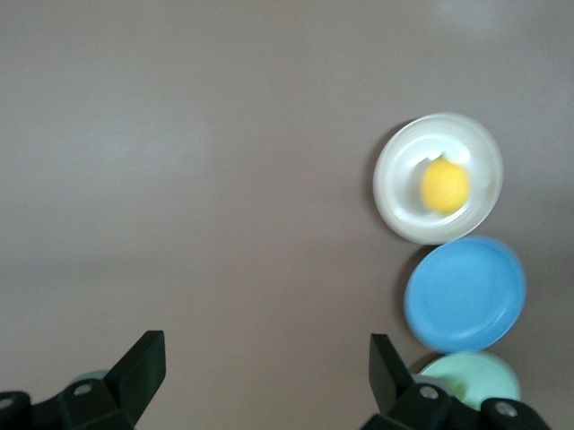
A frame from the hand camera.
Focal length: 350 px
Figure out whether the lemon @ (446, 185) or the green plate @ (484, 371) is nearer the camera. The lemon.
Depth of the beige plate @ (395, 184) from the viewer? Its depth is about 54.6 cm.
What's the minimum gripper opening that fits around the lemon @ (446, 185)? I'd estimate 7.4 cm.
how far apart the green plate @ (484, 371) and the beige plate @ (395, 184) Around 37.4 cm.
